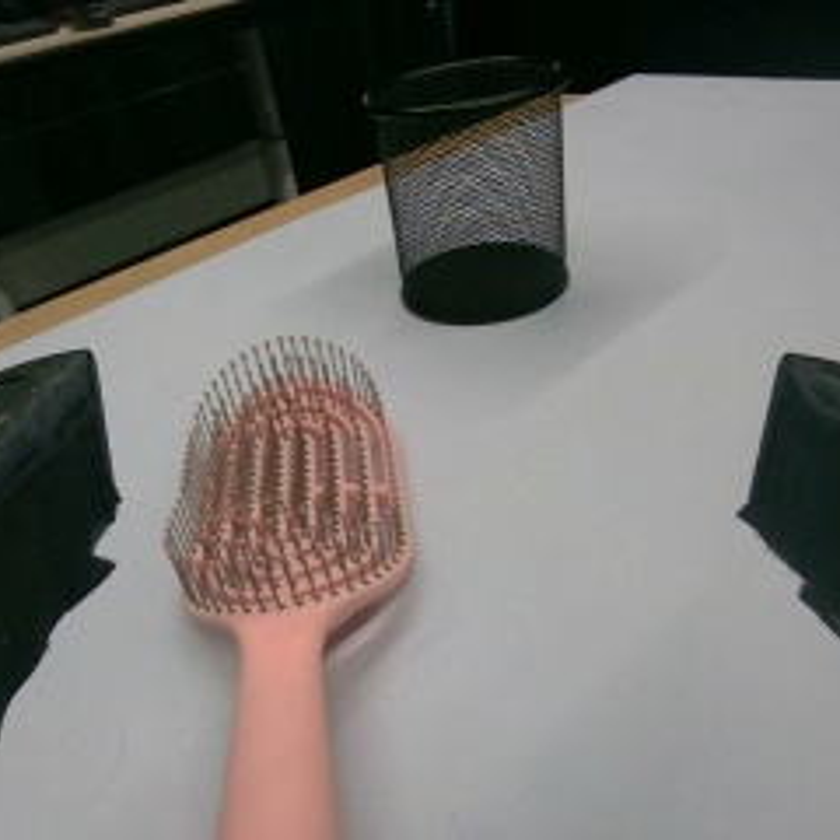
Query: If the cup at pixel [467, 113] is going to bump into the pink handle at pixel [281, 806] by moving sideways, it has to move which way in the picture, left or right?
Result: Left.
Query: Would `dist(the pink handle at pixel [281, 806]) < dist(the cup at pixel [467, 113])` evaluate to true, with dist measured from the camera?
Result: Yes.
Query: Moving from the pink handle at pixel [281, 806] to the cup at pixel [467, 113], does the horizontal pixel coordinate increase?
Result: Yes.
Query: A robot reported the pink handle at pixel [281, 806] as the more distant object compared with the pink hairbrush at pixel [285, 533]. Was that report accurate?
Result: No.
Query: Using top-left origin pixel coordinates, which of the pink handle at pixel [281, 806] or the cup at pixel [467, 113] has the minimum vertical coordinate?
Result: The cup.
